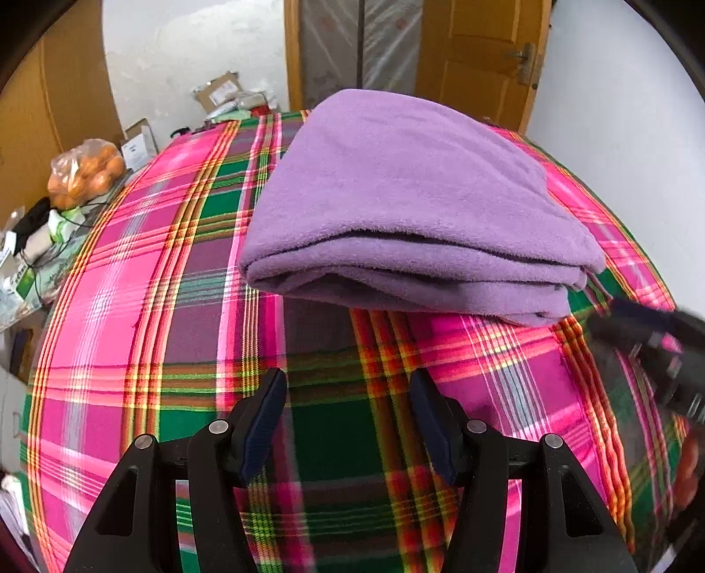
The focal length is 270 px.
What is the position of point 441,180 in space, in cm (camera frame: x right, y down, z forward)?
(4.1, -5.6, 11.1)

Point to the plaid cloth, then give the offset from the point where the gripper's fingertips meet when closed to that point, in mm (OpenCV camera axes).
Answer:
[146,273], offset (-158, -57, 35)

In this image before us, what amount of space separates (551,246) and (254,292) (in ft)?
0.533

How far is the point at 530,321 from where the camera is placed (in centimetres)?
13.7

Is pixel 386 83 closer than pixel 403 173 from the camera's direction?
No

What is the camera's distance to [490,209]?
4.07 inches

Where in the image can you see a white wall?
(193, 53)

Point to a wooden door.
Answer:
[480, 57]

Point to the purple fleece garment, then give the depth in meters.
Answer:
(396, 194), 0.100 meters

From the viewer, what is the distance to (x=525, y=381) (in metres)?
0.123

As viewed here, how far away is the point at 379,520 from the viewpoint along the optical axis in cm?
8.7

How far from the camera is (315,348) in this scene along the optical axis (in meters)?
0.136

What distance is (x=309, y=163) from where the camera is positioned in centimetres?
11.7

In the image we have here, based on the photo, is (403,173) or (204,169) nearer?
(403,173)

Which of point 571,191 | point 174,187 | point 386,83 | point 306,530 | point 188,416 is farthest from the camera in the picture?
point 386,83

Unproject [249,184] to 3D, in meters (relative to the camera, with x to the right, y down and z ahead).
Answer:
(-0.098, -0.114, 0.232)

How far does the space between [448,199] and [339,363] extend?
0.298ft

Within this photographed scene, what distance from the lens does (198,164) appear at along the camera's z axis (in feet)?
0.908

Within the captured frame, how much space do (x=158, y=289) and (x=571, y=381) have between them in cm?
27.9

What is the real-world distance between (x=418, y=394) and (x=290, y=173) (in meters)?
0.112

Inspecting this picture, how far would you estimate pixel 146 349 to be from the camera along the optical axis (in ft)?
0.427
